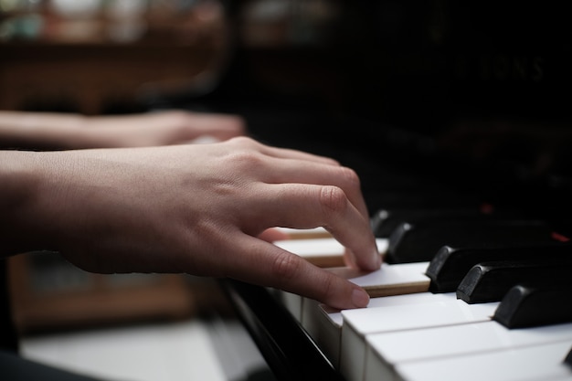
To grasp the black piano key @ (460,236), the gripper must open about 10 mm.
